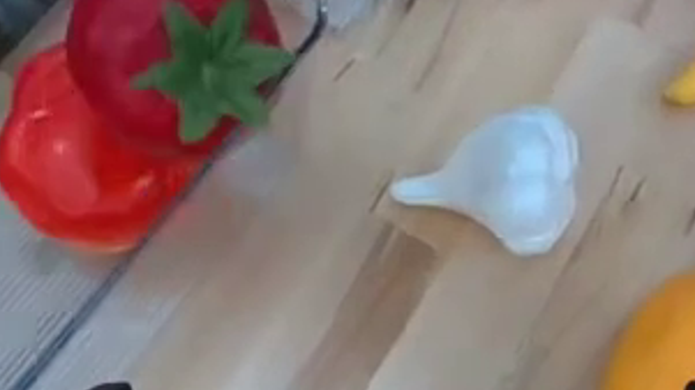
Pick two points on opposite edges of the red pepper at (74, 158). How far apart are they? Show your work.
True span ≈ 6.6 cm
Edge pixels: (13, 109), (155, 223)
Span in pixels = √((155 − 13)² + (223 − 109)²) = 182 px
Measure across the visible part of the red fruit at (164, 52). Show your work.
True span ≈ 6.7 cm
Edge pixels: (67, 34), (275, 73)
Span in pixels = √((275 − 67)² + (73 − 34)²) = 212 px
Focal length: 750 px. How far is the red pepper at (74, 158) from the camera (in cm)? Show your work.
Distance from the camera = focal length × true span ÷ span in pixels = 750 × 6.6 ÷ 182 = 27.2 cm
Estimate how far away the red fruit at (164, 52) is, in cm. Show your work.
Distance from the camera = focal length × true span ÷ span in pixels = 750 × 6.7 ÷ 212 = 23.7 cm
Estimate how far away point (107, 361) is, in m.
0.304
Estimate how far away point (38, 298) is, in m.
0.312
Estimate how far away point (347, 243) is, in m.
0.319
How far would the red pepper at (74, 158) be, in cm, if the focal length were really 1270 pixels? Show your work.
Distance from the camera = focal length × true span ÷ span in pixels = 1270 × 6.6 ÷ 182 = 46.1 cm
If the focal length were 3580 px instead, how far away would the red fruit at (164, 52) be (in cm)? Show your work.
Distance from the camera = focal length × true span ÷ span in pixels = 3580 × 6.7 ÷ 212 = 113.1 cm
